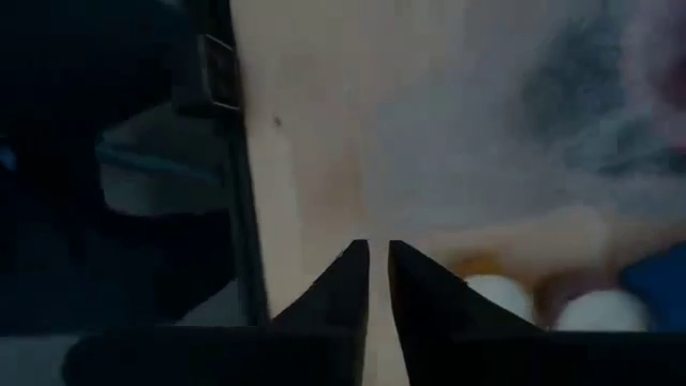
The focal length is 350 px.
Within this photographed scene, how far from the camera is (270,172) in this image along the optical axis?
0.248 meters

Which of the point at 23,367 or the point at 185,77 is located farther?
the point at 23,367

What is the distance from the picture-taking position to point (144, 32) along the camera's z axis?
250mm

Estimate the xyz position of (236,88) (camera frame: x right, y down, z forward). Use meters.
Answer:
(-0.070, -0.069, 0.225)

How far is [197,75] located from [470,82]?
0.568 feet

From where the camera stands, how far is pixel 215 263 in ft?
0.831

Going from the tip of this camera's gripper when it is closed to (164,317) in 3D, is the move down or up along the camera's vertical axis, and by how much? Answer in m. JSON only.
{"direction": "down", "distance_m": 0.075}

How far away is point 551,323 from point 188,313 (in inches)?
9.87

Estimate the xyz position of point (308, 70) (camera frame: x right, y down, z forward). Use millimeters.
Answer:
(-25, -87, 243)

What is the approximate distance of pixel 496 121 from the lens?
9.03 inches

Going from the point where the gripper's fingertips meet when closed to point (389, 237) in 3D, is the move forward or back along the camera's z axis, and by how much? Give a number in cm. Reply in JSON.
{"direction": "forward", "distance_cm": 13.0}

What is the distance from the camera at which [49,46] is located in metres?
0.259

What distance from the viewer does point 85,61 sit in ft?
0.841

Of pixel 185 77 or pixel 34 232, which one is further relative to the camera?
pixel 34 232

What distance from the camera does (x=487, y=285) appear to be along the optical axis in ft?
0.695

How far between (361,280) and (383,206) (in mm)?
166

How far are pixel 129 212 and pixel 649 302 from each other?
1.176 feet

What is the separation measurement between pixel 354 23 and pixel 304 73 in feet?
0.157

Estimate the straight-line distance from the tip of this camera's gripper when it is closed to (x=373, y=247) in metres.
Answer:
0.133

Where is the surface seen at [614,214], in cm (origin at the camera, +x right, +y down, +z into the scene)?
(17.7, 1.3, 22.4)

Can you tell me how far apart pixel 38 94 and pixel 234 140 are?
16.1 cm

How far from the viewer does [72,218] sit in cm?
26.8

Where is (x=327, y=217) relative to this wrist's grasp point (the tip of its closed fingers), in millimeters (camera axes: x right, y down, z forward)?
(-22, -3, 134)

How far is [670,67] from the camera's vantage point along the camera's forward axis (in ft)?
0.712
